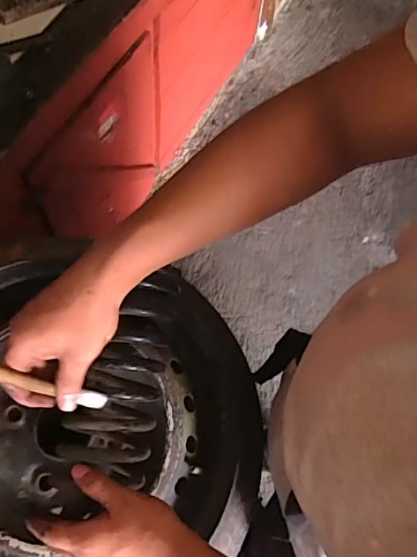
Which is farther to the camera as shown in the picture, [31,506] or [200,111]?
[200,111]

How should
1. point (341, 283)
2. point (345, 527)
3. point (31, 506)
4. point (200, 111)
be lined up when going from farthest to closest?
point (200, 111), point (341, 283), point (31, 506), point (345, 527)

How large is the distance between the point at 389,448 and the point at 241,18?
1.652 m

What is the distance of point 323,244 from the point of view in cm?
152.2

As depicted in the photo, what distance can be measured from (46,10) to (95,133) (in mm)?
244

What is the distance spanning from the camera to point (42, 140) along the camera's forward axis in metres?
0.919

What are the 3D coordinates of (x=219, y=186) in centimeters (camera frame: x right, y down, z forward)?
(0.8, -7.1, 38.9)

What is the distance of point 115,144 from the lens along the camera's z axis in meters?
1.169

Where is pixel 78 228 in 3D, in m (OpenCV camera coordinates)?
(-0.293, -0.113, 1.114)

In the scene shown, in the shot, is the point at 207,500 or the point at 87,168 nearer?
the point at 207,500

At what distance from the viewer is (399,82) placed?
1.163 ft

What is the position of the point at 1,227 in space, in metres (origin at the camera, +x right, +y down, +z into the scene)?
(-0.403, -0.099, 0.951)

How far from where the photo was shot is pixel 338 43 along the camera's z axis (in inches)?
81.41

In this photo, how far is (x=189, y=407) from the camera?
0.586 meters

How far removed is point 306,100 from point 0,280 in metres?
0.385

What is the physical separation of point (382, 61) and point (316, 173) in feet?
0.287

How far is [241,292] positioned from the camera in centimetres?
147.7

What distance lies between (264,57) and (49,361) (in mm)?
1689

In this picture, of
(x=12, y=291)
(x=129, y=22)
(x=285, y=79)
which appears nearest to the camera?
(x=12, y=291)

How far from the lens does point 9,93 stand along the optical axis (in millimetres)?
816

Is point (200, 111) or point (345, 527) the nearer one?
point (345, 527)

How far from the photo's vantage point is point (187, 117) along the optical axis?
165.7 cm

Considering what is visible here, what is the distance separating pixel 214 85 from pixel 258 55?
210 mm
